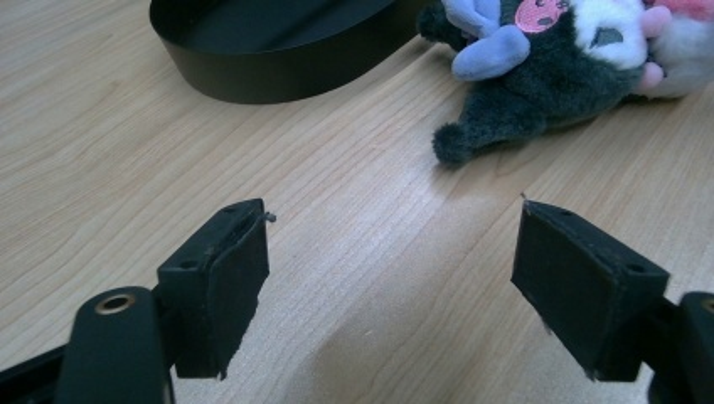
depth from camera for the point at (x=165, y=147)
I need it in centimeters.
Approximately 18.9 cm.

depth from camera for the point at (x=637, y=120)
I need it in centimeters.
Maybe 16.3 cm.

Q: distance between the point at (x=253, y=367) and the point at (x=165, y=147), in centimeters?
That's roughly 12.6 cm.

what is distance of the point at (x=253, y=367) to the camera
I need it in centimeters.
12.3 cm or so.

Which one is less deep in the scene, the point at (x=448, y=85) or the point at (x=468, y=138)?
Going with the point at (x=468, y=138).

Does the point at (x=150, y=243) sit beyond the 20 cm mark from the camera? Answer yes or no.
No.

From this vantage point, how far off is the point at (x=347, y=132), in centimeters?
Estimated at 18.0 cm.

